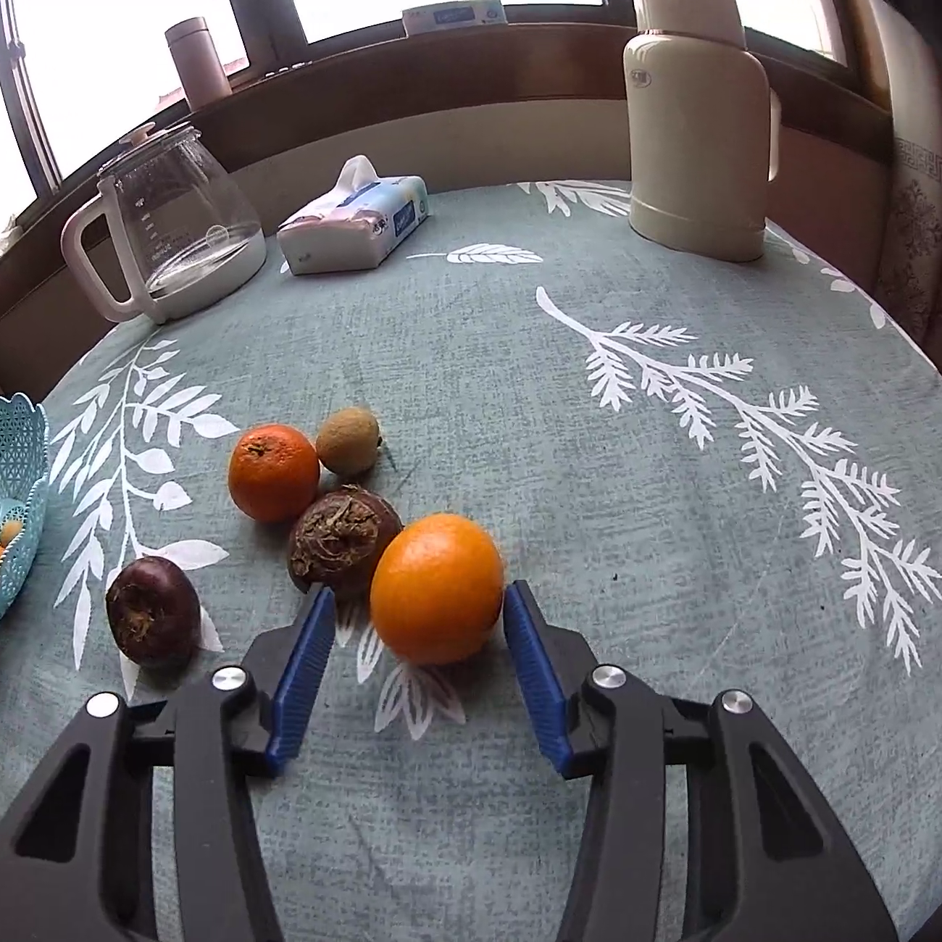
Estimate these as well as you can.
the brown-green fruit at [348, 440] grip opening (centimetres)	3
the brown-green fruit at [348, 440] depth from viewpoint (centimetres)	17
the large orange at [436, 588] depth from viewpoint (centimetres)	11
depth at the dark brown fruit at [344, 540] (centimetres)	14
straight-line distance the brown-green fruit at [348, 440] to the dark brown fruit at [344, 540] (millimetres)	49
